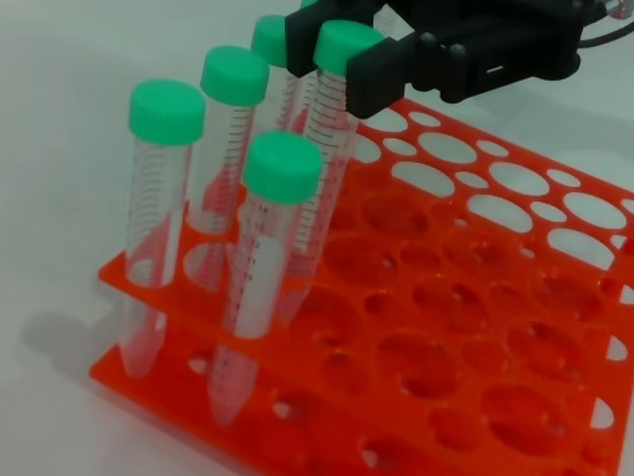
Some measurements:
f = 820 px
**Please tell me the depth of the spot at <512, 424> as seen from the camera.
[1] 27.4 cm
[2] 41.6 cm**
1

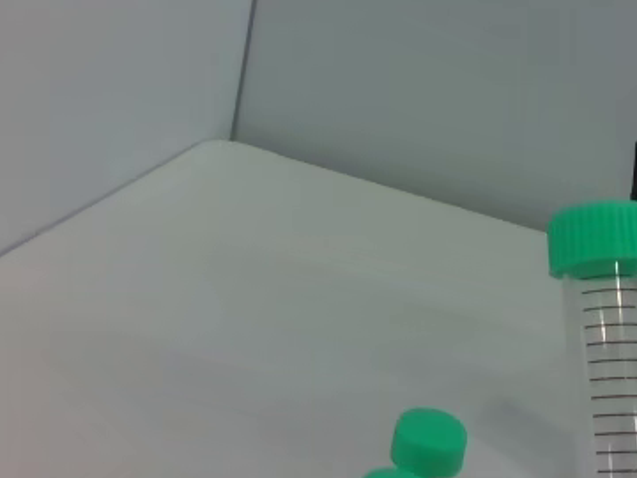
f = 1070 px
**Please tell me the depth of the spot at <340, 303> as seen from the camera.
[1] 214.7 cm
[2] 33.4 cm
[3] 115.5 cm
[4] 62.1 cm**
4

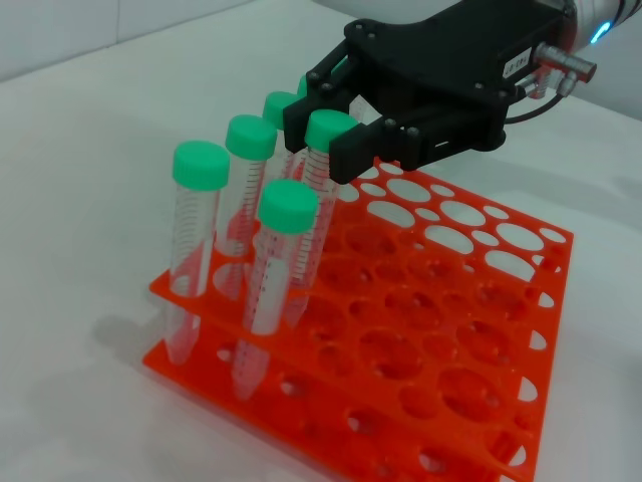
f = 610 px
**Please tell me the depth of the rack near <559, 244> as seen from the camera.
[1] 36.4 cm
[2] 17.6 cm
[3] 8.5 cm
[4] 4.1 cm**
1

